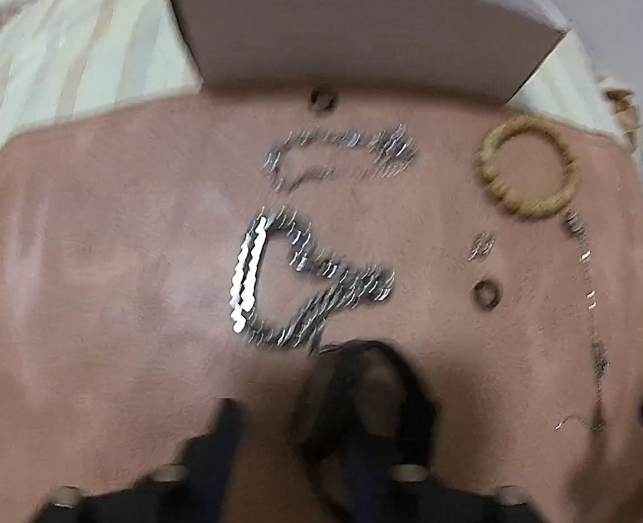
**What's the range from the camera to the point at (x=65, y=74)? Answer in centimetres.**
15.2 cm

**What is the distance between the point at (x=440, y=373) and the point at (x=230, y=505), measured point to point? Answer in centimetres.**
9.9 cm

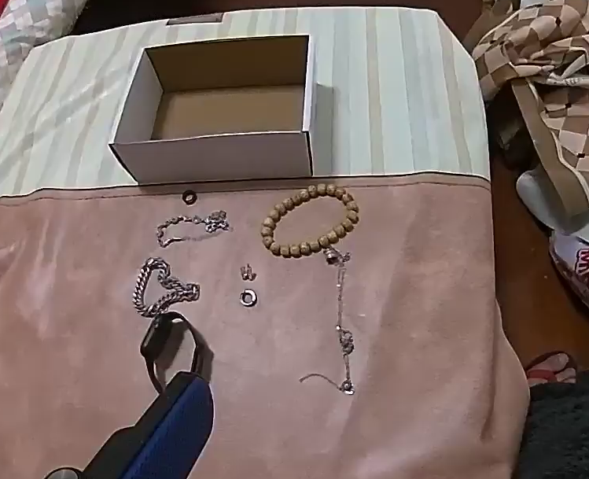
**What's the range from the camera to the point at (x=587, y=163)? Answer in centimetres.**
67.3 cm

**What is the distance between the point at (x=311, y=252) and the point at (x=12, y=209), measured point to point? Answer in centimetres.**
33.6 cm

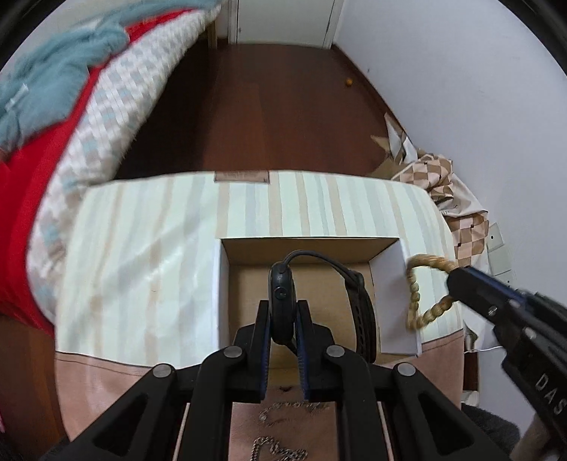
**What's the range from the camera to the point at (x=243, y=57)? Answer in centimetres.**
134.7 cm

**What is the distance between the point at (x=383, y=66) and the point at (x=258, y=259), measured point to point? Answer in centimetres.**
148.0 cm

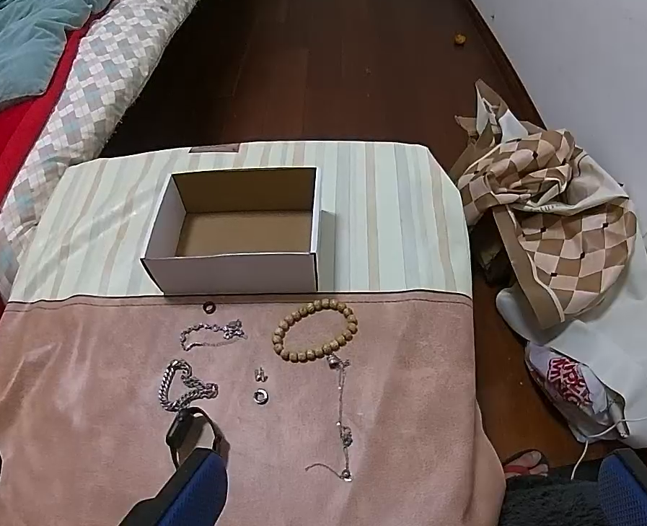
**What's the range from the camera to the point at (x=105, y=495)? Answer in centimetres.**
35.3 cm

**What is the distance between the point at (x=235, y=263) and the point at (x=596, y=16), measured point to point? Answer in centimetres.**
106.9 cm

